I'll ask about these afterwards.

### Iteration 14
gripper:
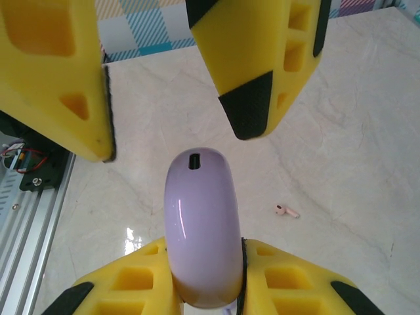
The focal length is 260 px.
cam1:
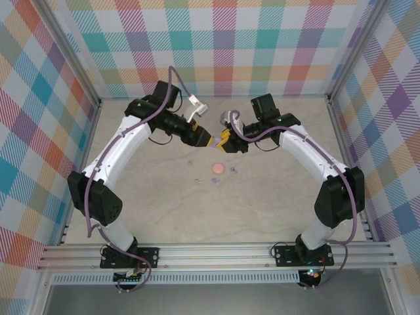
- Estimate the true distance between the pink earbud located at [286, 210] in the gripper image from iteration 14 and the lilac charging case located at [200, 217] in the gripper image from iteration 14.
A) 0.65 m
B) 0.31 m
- B

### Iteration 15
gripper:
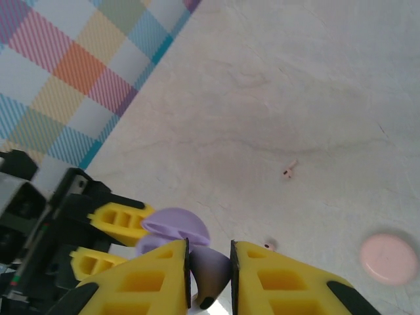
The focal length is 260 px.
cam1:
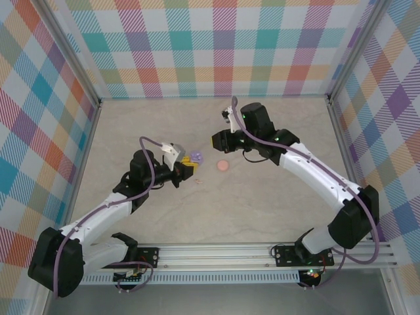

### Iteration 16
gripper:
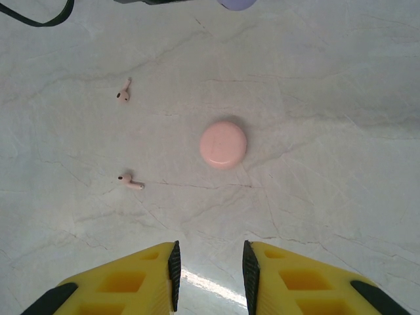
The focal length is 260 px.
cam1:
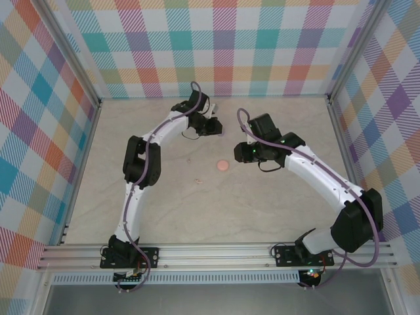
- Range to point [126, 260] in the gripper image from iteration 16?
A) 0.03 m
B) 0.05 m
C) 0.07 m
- C
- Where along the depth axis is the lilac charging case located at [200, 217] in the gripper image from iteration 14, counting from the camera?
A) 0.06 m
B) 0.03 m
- A
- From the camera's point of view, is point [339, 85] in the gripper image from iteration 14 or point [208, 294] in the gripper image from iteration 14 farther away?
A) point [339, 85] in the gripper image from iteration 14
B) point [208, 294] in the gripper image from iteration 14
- A
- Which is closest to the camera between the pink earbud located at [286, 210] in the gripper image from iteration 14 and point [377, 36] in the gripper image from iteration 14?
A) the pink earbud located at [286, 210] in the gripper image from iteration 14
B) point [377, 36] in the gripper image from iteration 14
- A
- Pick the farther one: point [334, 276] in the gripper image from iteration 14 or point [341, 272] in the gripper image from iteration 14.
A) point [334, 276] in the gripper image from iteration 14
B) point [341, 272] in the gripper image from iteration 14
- B
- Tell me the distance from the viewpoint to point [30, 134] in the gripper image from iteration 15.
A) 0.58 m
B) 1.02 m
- A
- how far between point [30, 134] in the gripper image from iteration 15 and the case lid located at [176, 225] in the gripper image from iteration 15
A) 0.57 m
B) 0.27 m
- A
